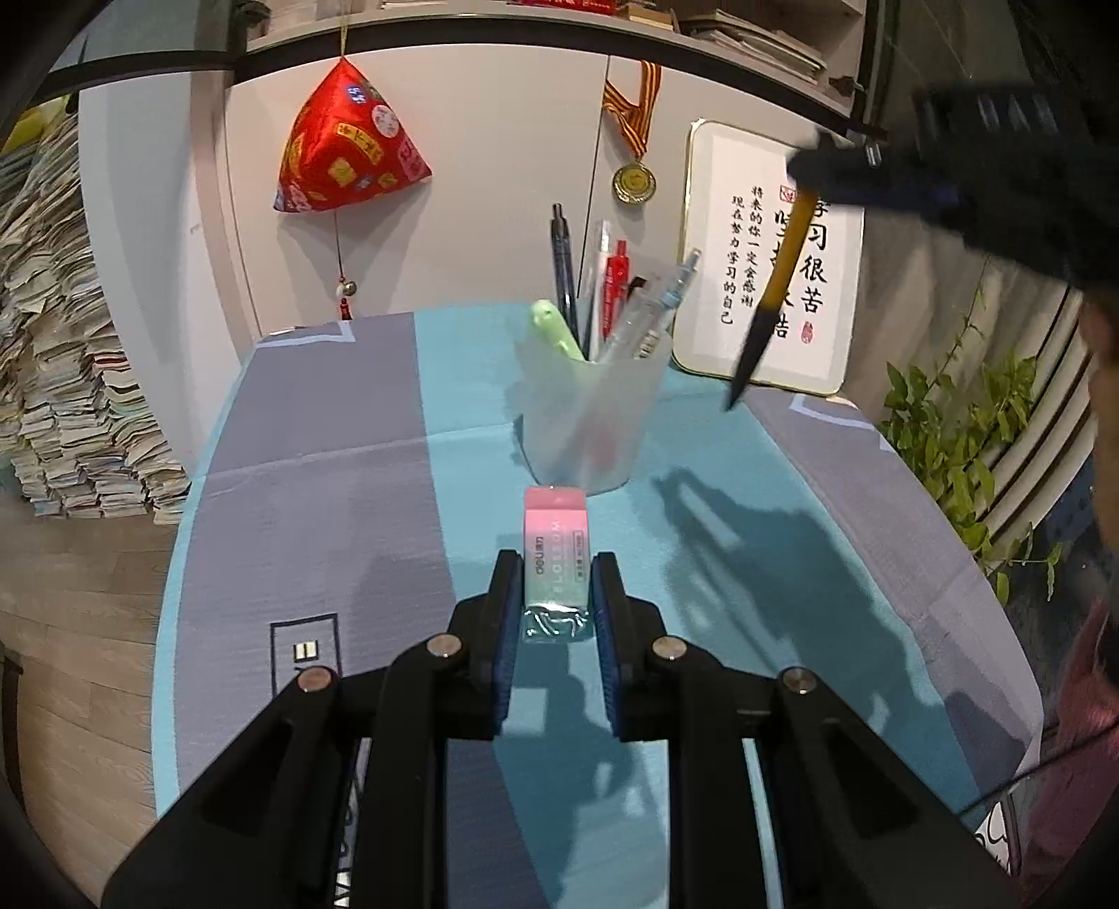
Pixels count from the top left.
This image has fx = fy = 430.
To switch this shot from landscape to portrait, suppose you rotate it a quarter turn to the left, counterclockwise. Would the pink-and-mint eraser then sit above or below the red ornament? above
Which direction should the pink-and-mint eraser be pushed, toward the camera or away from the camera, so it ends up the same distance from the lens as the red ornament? away from the camera
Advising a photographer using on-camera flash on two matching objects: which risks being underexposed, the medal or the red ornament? the medal
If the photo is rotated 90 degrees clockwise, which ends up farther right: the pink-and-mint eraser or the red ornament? the red ornament
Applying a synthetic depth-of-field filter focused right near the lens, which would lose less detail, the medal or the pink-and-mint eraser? the pink-and-mint eraser
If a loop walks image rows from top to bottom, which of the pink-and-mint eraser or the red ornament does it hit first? the red ornament
